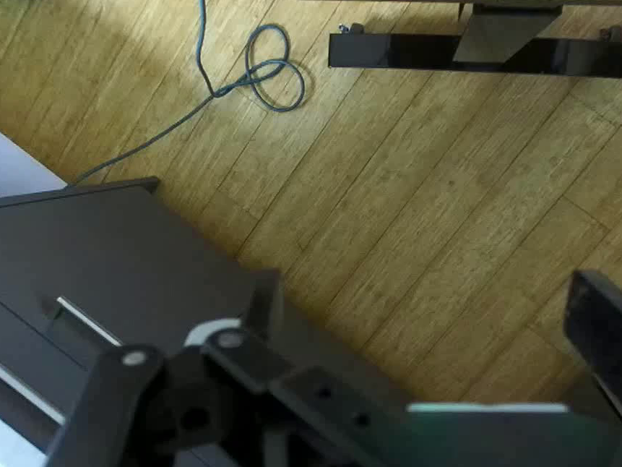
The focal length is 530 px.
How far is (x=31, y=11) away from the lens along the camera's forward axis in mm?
1384

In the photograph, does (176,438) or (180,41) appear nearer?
(176,438)

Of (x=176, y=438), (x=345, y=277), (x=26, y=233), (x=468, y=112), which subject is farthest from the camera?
(x=345, y=277)

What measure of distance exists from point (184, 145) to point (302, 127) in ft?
1.02

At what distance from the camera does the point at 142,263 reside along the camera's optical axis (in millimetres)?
994

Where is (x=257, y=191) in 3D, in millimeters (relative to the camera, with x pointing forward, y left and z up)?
(1343, 135, 105)

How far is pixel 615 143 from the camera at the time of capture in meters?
1.17

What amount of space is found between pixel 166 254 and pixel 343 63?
55.2 centimetres

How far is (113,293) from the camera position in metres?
0.86

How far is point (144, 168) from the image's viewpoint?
4.561 feet

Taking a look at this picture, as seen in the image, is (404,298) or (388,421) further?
(404,298)

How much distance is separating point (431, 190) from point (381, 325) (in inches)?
14.22

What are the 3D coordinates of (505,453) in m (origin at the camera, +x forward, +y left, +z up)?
(0.086, -0.032, -0.036)

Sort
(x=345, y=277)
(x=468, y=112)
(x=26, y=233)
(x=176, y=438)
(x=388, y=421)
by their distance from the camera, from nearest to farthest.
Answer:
(x=388, y=421)
(x=176, y=438)
(x=26, y=233)
(x=468, y=112)
(x=345, y=277)

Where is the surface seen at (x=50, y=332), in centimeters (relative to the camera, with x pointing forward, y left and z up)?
(70.1, 34.0, -12.9)

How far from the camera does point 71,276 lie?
0.83 meters

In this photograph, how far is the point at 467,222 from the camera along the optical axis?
4.130ft

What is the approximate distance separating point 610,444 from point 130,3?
147.0 cm

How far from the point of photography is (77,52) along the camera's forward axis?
1376 mm

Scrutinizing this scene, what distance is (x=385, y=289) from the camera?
132.1cm

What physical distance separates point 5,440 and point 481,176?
1053 mm

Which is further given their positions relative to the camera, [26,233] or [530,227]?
[530,227]

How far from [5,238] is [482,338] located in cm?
103.9
